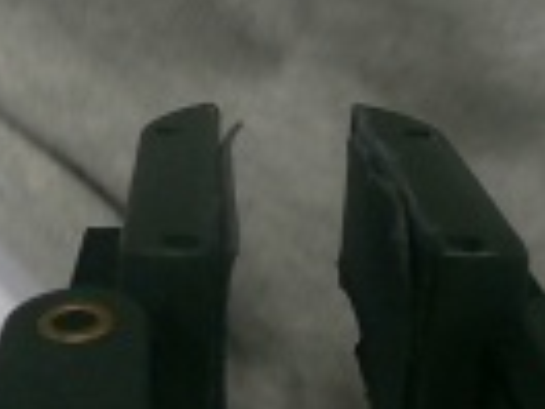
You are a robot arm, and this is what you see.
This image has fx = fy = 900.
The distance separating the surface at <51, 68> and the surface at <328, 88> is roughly 1.7 inches.
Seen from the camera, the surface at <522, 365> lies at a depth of 2.9 inches.
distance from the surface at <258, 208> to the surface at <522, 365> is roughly 2.3 inches
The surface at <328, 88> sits 5.3 inches from the camera.
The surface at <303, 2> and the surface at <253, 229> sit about 1.4 inches from each other.
